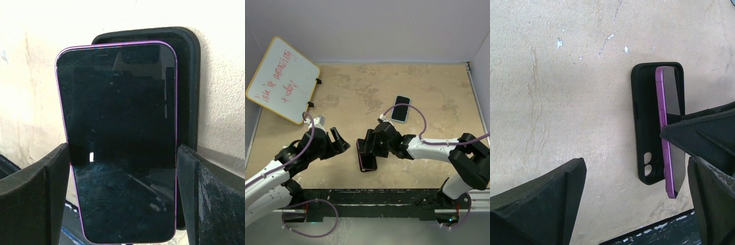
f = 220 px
Of pixel (563,74) and the black phone case at (646,127), the one sitting further away is the black phone case at (646,127).
Along the optical axis, pixel (652,176) is offset behind pixel (490,163) by 80mm.
Subtracting the depth of pixel (566,209) from that of pixel (652,57) gives 143mm.
As the crow flies, the black phone case at (646,127) to pixel (566,209) is 165mm.
Of pixel (569,222) and pixel (589,93), nearest the camera position is pixel (569,222).
